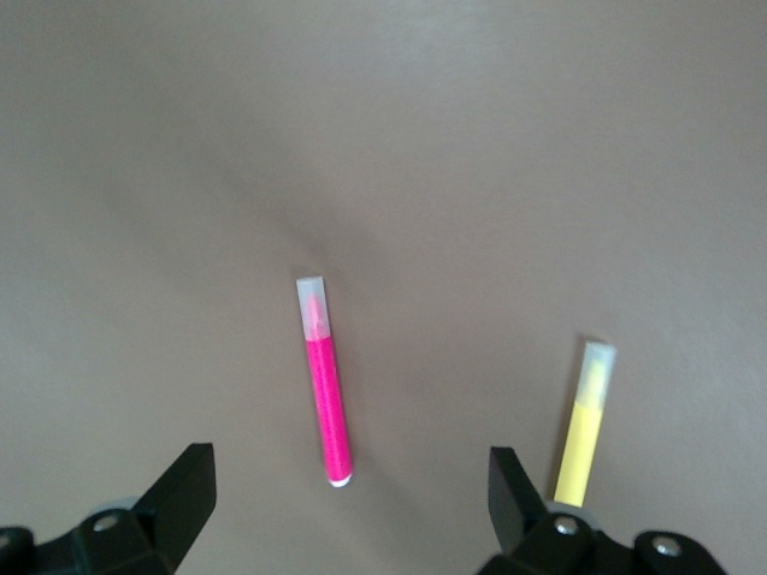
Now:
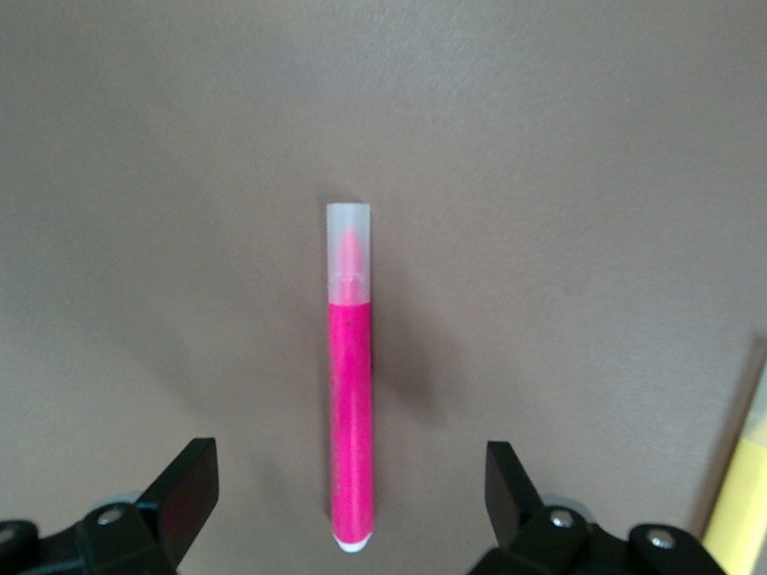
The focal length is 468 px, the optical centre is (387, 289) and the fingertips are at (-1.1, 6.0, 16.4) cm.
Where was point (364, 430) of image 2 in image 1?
[337, 412]
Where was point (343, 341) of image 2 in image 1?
[316, 360]
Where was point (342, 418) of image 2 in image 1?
[321, 405]
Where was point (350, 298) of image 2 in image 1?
[318, 335]
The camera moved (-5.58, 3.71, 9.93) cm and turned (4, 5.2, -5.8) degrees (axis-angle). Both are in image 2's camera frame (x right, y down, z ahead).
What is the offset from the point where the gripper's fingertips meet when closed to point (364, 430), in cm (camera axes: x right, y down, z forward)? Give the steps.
Match in image 1: (337, 412)
Lens distortion: small
With the camera's turn undone = (337, 412) rotated by (-4, -5.2, 5.8) degrees = (278, 442)
Shift in x = 278 - 364 = -86 px
Pixels from centre = 278 - 387 = -109 px
Depth = (focal length * move right - pixels from centre * move ahead) / shift = (468 * (-5.58) - (-109) * 9.93) / (-86) = (-2611.44 - (-1082.37)) / (-86) = -1529.07 / (-86) = 17.8 cm
Right of the camera = (x - centre x) * depth / focal length = (364 - 387) * 17.8 / 468 = -0.9 cm
Down from the camera = (y - centre y) * depth / focal length = (430 - 289) * 17.8 / 468 = 5.4 cm
From the fingertips = (right, down, depth) - fingertips = (-0.9, 5.4, 17.8) - (-1.1, 6.0, 16.4) = (0.2, -0.6, 1.4) cm
If I closed now, would that point be between the fingertips? maybe
